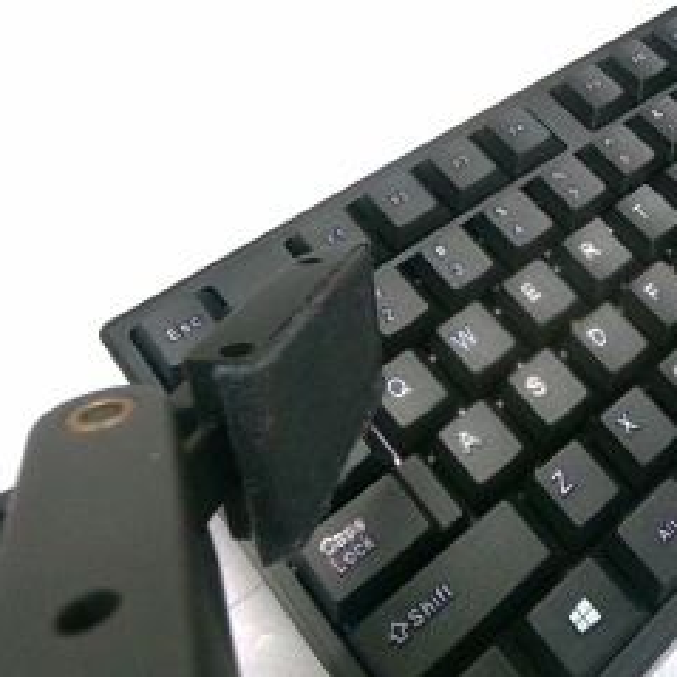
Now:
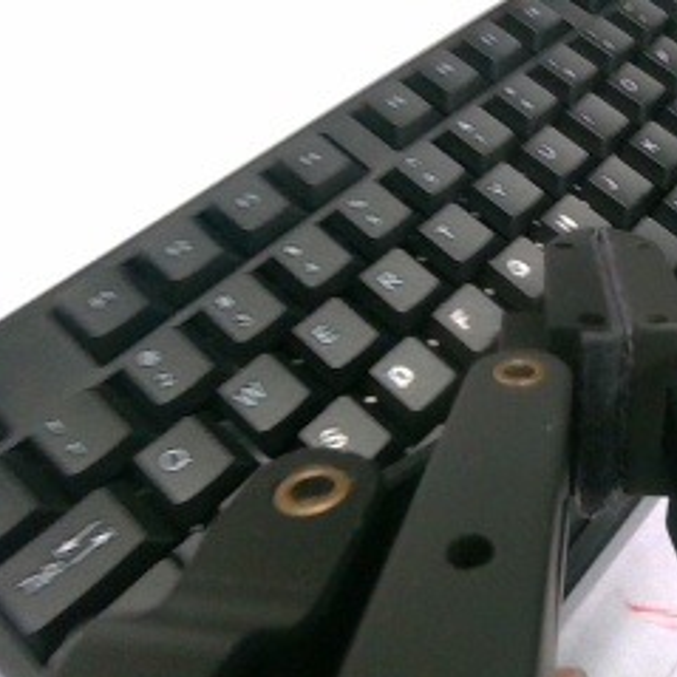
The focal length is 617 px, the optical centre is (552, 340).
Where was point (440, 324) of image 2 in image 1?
[632, 293]
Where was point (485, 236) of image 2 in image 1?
[676, 218]
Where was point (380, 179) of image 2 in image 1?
[580, 155]
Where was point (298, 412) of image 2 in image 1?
[504, 359]
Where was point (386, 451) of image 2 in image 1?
[583, 405]
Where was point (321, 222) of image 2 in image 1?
[524, 189]
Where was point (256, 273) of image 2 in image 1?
[466, 226]
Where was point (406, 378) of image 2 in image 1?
[602, 339]
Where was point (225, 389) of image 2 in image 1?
[443, 329]
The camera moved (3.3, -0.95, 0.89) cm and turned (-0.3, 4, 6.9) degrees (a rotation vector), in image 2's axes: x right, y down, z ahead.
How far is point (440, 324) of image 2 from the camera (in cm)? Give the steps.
Match in image 1: (632, 293)
Lens distortion: small
Without the rotation = (632, 293) rotated by (0.3, -4, -6.9) degrees = (582, 283)
Shift in x = 582 - 440 = 142 px
Pixels from centre = 582 - 552 = 30 px
Depth = (focal length × move right - pixels from centre × move ahead) / shift = (617 × 3.3 - 30 × 0.89) / 142 = (2036.1 - 26.7) / 142 = 2009.4 / 142 = 14.2 cm
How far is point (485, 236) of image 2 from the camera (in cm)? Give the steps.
Match in image 1: (676, 218)
Lens distortion: small
Without the rotation = (676, 218) rotated by (0.3, -4, -6.9) degrees = (616, 205)
Shift in x = 616 - 485 = 131 px
Pixels from centre = 616 - 552 = 64 px
Depth = (focal length × move right - pixels from centre × move ahead) / shift = (617 × 3.3 - 64 × 0.89) / 131 = (2036.1 - 56.96) / 131 = 1979.14 / 131 = 15.1 cm
